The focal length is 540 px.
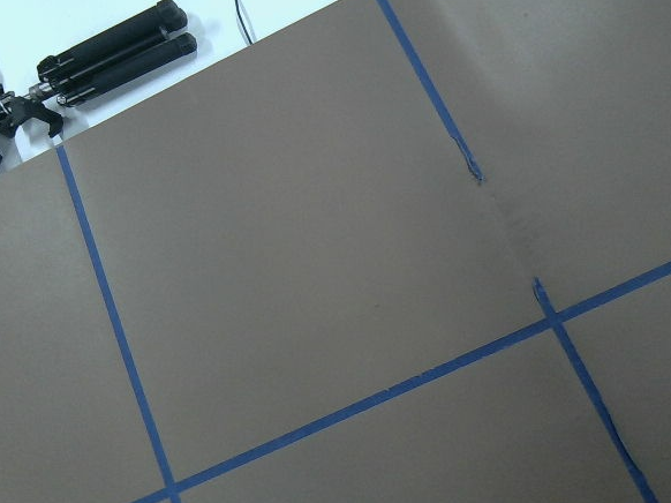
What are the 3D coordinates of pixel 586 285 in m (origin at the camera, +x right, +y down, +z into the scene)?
(0.230, 0.031, 0.487)

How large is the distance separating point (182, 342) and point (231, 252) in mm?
104

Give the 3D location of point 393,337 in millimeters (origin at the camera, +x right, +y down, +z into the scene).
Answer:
(56, 82, 513)

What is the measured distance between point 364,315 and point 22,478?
39.8 cm

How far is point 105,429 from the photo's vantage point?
555 millimetres

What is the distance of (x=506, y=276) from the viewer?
50.2 cm

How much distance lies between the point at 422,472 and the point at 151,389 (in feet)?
0.924

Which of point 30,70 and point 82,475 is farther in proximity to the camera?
point 30,70

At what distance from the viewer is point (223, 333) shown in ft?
1.799

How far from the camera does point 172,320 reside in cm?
56.2

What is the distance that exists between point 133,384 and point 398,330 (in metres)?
0.279

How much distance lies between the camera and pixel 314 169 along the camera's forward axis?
0.560m

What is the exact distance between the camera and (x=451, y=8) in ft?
1.838

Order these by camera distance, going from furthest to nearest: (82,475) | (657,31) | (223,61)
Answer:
(223,61) > (82,475) > (657,31)

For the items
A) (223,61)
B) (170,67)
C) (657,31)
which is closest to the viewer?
(657,31)

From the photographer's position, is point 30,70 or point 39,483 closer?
point 39,483

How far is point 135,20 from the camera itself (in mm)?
692

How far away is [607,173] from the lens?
0.500 meters

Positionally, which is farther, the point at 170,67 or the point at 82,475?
the point at 170,67

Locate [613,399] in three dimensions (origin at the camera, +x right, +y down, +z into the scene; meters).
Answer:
(0.245, 0.130, 0.466)

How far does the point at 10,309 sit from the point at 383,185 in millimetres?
434

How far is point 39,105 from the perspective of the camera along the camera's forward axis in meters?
0.704

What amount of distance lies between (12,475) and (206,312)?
0.270 m
